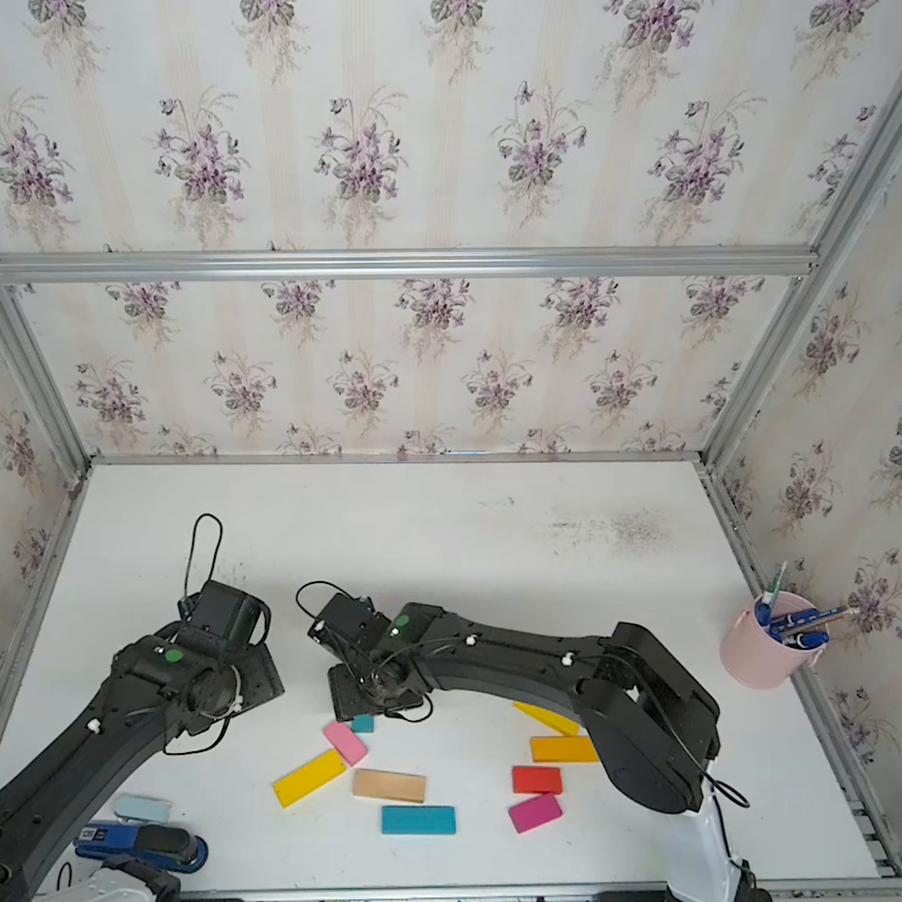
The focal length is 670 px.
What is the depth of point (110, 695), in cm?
54.2
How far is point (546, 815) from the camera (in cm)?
83.4
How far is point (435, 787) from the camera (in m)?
0.857
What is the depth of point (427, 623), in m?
0.658
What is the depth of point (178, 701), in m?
0.557
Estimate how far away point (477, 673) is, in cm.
59.7
